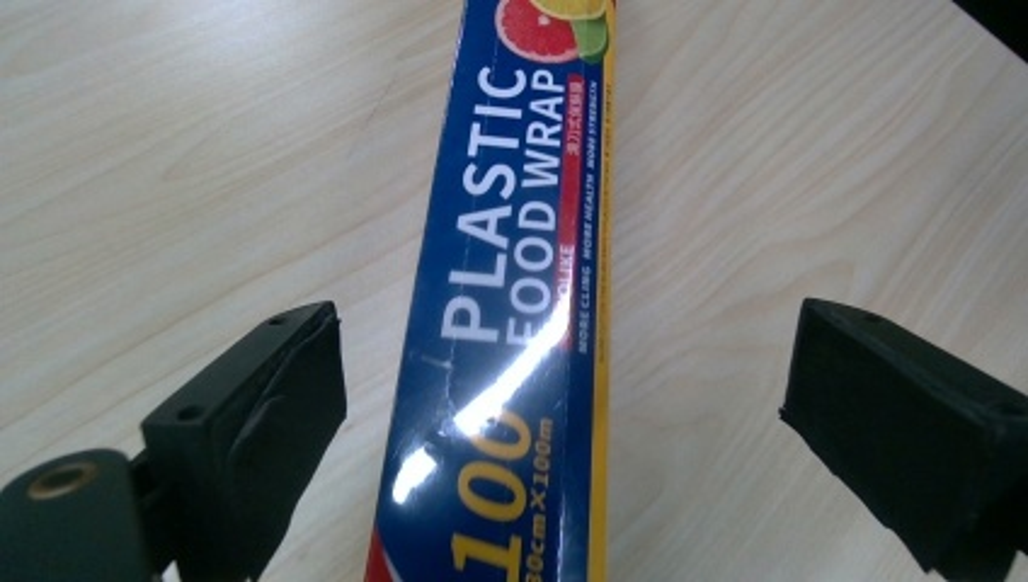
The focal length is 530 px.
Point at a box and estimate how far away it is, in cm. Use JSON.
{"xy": [490, 515], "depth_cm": 11.1}
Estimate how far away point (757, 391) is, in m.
0.190
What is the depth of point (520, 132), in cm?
14.7
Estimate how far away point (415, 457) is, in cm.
11.4
